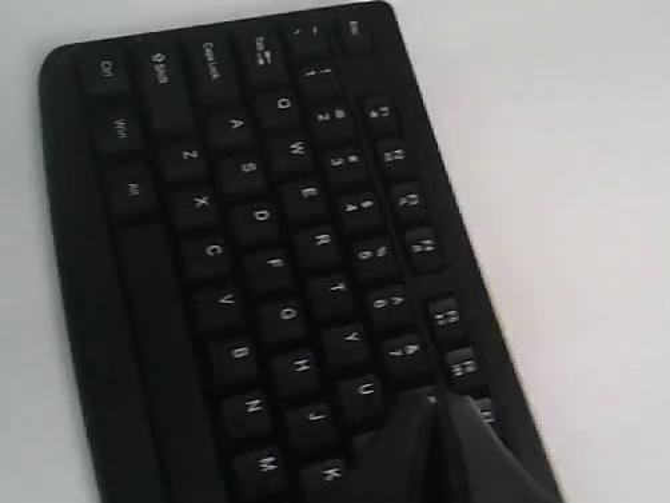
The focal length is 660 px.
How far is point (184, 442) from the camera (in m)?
0.215
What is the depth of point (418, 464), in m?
0.089
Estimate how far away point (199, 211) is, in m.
0.236
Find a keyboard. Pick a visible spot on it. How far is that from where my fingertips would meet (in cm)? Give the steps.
Where the fingertips would meet: at (434, 478), depth ≈ 12.0 cm
Keyboard: at (255, 267), depth ≈ 23.4 cm
Forward = object depth - fingertip depth = 23.4 - 12.0 = 11.4 cm
Right of the fingertips ≈ -6.2 cm
Down from the fingertips ≈ -4.3 cm
Total distance = √(forward² + right² + down²) = √(11.4² + (-6.2)² + (-4.3)²) = 13.7 cm
